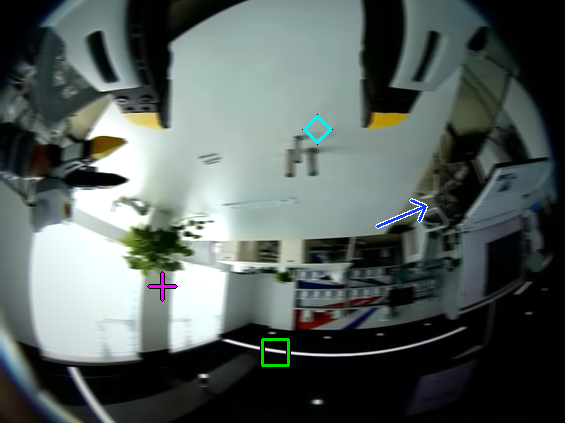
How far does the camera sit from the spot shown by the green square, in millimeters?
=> Its depth is about 3121 mm.
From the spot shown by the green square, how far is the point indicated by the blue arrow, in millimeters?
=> It comes to 4028 mm.
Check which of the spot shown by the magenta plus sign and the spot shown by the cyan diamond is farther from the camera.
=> Farther: the spot shown by the magenta plus sign
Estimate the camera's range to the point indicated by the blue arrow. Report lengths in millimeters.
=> Close to 2295 mm.
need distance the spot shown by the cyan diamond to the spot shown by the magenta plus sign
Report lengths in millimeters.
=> About 3151 mm, straight-line.
